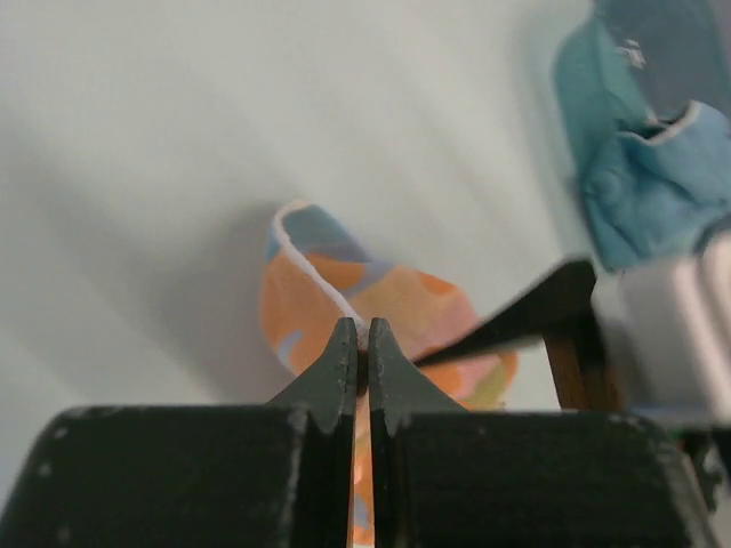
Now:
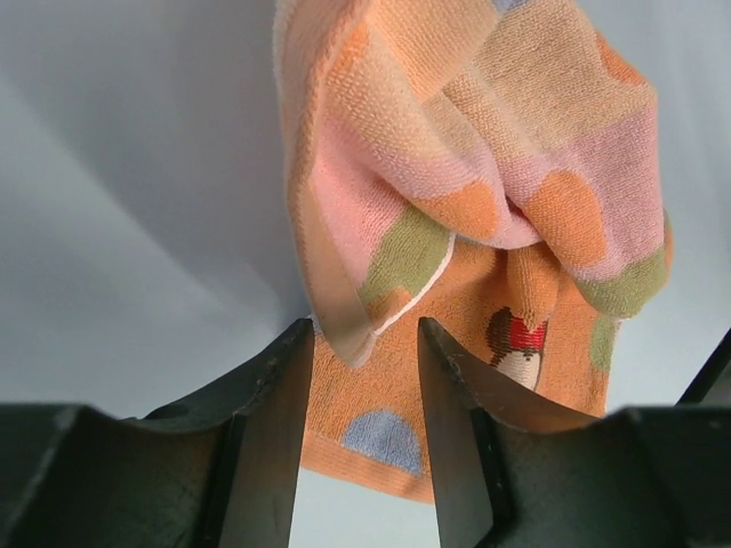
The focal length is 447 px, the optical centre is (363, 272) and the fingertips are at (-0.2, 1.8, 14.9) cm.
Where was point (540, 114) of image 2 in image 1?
[407, 322]
